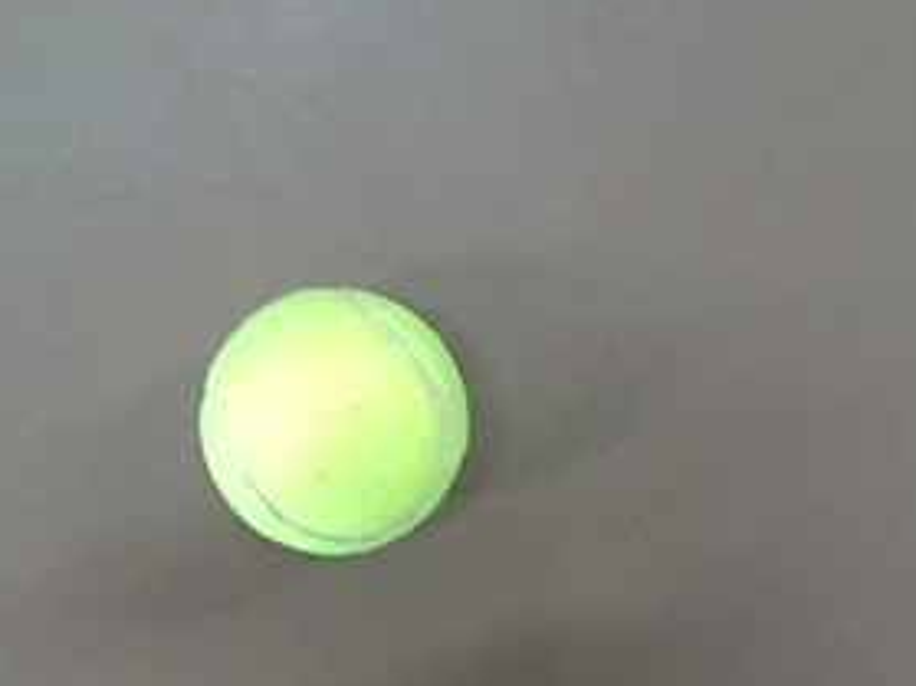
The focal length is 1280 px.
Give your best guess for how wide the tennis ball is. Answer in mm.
~65 mm
